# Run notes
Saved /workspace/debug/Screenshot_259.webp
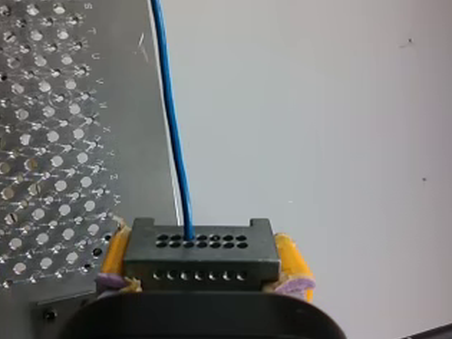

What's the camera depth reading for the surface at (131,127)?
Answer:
362 mm.
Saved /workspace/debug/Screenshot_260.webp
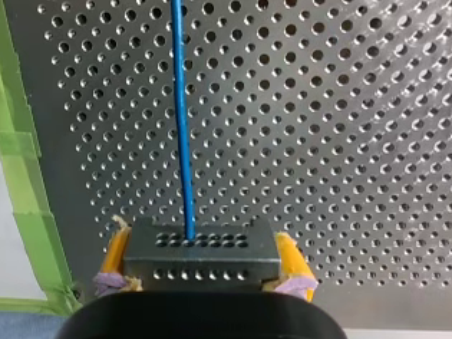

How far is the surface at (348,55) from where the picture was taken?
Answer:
340 mm.
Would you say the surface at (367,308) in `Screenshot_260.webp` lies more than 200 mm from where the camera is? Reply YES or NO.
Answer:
YES.
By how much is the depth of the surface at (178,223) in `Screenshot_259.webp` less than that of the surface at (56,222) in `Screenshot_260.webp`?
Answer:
60 mm.
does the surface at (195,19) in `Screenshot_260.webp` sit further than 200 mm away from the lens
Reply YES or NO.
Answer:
YES.
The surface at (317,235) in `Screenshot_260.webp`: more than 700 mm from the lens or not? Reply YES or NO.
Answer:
NO.
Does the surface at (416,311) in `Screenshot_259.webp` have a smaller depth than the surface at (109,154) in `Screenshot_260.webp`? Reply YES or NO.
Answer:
NO.
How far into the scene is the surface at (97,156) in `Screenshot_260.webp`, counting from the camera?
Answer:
394 mm.
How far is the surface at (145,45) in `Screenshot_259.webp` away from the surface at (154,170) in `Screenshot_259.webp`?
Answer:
106 mm.
